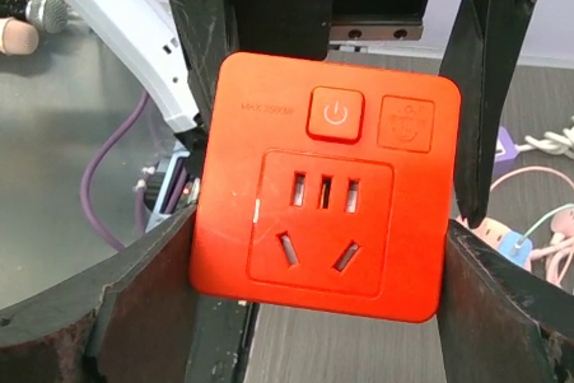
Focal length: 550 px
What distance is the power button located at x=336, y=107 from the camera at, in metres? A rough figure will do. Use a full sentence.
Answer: The power button located at x=336, y=107 has a depth from the camera of 0.13 metres.
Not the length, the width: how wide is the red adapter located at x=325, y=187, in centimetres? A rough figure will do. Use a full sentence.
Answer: Measured across, the red adapter located at x=325, y=187 comes to 6 centimetres.
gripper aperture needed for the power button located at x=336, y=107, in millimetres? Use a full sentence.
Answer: Edge to edge, the power button located at x=336, y=107 spans 12 millimetres.
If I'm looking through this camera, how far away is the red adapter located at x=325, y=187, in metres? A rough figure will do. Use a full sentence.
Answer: In this image, the depth of the red adapter located at x=325, y=187 is roughly 0.13 metres.
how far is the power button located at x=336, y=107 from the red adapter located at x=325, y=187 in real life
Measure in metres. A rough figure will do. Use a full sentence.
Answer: The vector from the red adapter located at x=325, y=187 to the power button located at x=336, y=107 has a length of 0.02 metres.
